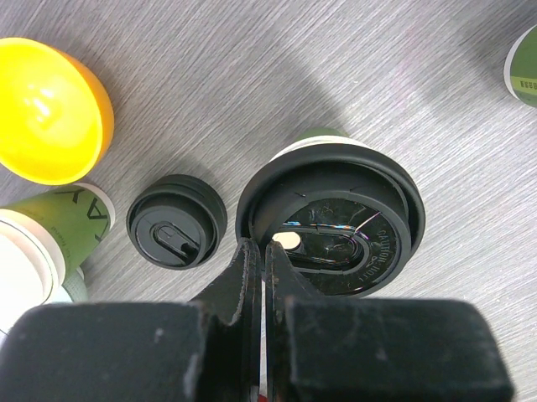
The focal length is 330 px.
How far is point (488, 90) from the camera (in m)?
0.26
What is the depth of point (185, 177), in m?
0.32
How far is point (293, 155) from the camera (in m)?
0.14
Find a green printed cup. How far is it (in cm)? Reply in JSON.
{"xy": [521, 63], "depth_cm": 22.8}
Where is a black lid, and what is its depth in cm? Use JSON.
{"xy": [178, 218], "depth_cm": 28.8}
